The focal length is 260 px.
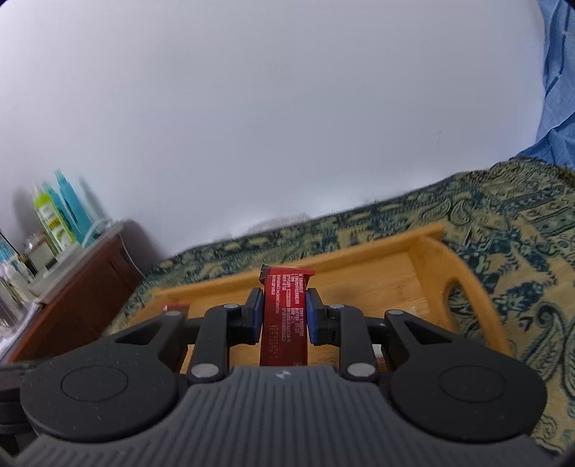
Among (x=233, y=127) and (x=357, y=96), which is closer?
(x=357, y=96)

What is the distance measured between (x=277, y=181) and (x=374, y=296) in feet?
1.02

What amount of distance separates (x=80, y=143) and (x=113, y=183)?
0.14m

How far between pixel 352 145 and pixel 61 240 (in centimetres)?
67.0

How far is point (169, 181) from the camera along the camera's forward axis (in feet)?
1.69

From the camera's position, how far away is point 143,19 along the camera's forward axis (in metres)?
0.34

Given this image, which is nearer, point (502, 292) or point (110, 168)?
point (502, 292)

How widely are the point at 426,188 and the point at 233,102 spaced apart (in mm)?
354

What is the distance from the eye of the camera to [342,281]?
260 mm

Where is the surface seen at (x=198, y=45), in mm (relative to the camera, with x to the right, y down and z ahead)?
(-150, -318, 369)

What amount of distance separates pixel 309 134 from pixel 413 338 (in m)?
0.41

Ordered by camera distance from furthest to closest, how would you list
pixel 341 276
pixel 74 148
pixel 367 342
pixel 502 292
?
pixel 74 148, pixel 341 276, pixel 502 292, pixel 367 342

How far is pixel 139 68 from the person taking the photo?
1.291 ft

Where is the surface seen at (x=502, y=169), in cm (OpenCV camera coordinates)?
(35.0, -9.5, 31.8)

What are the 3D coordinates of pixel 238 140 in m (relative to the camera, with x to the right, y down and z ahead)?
(-0.081, -0.156, 0.453)

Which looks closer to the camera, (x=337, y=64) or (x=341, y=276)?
(x=341, y=276)

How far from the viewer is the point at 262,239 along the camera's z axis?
1.464 feet

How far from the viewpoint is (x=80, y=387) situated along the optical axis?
0.04 m

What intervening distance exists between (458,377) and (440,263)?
0.17 metres

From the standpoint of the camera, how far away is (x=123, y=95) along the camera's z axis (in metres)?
0.42

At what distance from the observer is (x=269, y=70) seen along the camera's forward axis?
0.38m

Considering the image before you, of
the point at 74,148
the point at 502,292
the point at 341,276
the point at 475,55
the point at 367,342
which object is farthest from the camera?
the point at 74,148

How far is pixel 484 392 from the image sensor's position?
0.127 feet
